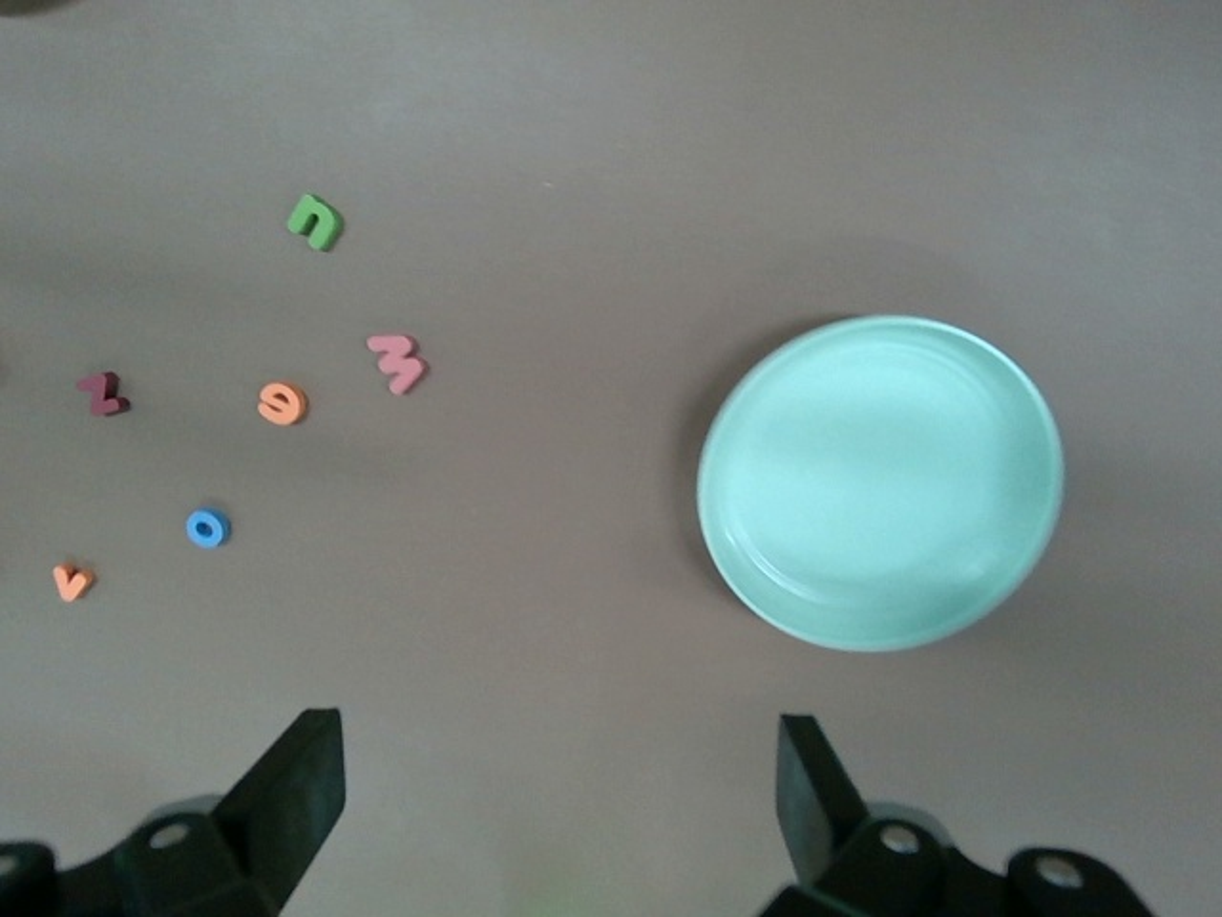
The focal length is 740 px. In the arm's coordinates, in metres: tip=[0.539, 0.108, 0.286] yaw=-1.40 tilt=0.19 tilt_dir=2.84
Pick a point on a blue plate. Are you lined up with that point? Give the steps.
Blue plate: at (884, 467)
Going straight down, the gripper lands at: (634, 424)
Gap right in the image: about 0.146 m
Gap up in the image: about -0.023 m
Image right, in the arm's axes = (cos(yaw), sin(yaw)) = (cos(-1.40), sin(-1.40)) = (0.170, -0.985)
Image up, in the arm's axes = (-sin(yaw), cos(yaw)) = (0.985, 0.170)
Move = gap right * image right + gap up * image up = 0.146 * (0.170, -0.985) + (-0.023) * (0.985, 0.170) = (0.002, -0.148) m
New position = tip + move = (0.539, 0.108) + (0.002, -0.148) = (0.541, -0.040) m
Distance to move = sqrt(0.002^2 + (-0.148)^2) = 0.148 m
Lined up (within 0.02 m)? 0.148 >= 0.02, so no
